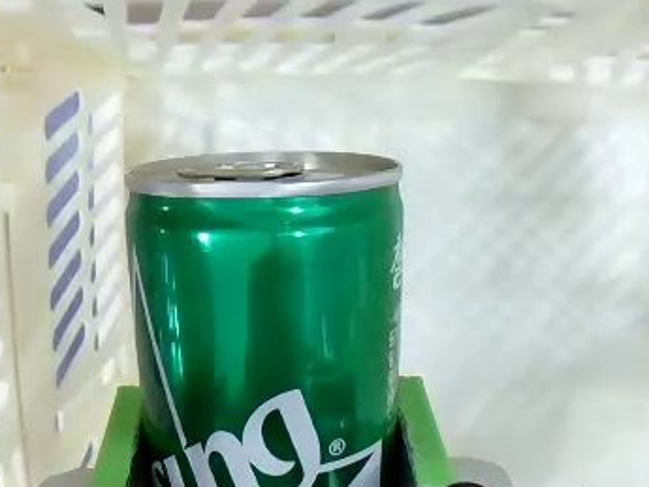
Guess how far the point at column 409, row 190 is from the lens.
Maybe 22.8 cm.
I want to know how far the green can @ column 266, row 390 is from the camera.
It's 11.0 cm away.
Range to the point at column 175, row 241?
I'd estimate 10.8 cm.
